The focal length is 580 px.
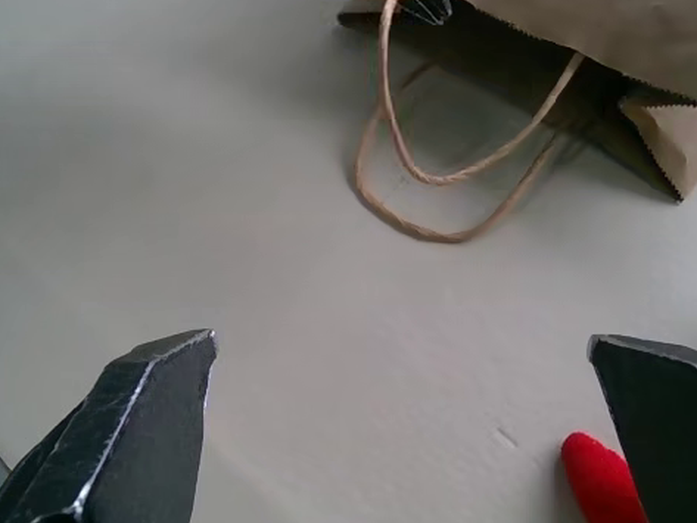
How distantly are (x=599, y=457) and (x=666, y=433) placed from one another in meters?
0.107

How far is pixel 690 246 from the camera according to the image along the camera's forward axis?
8.86 inches

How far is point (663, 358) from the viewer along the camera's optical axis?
8.0cm

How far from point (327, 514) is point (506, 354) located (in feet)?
0.262

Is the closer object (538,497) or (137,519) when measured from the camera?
(137,519)

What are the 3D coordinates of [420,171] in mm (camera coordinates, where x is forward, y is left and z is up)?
(257, -32, 39)

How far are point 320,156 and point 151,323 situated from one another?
0.099 meters

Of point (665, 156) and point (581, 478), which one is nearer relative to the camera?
point (581, 478)

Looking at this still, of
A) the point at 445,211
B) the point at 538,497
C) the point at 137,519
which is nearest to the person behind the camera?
the point at 137,519

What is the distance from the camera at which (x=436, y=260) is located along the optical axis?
222 millimetres

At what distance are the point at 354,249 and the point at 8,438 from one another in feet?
0.441

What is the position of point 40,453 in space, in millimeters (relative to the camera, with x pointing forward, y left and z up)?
(63, 34, -21)

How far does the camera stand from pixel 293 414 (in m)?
0.188

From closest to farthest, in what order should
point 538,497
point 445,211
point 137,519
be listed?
point 137,519 < point 538,497 < point 445,211

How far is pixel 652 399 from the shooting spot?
0.083 m

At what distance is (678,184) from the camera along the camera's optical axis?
241 mm

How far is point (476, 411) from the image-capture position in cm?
18.7

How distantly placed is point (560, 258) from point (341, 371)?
9.5 centimetres

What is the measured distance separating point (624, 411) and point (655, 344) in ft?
0.039

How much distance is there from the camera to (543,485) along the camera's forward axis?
174mm

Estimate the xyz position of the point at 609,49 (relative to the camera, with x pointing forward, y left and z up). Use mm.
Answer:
(237, -107, 87)

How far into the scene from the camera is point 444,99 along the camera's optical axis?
279 mm

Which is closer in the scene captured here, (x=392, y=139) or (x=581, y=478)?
(x=581, y=478)
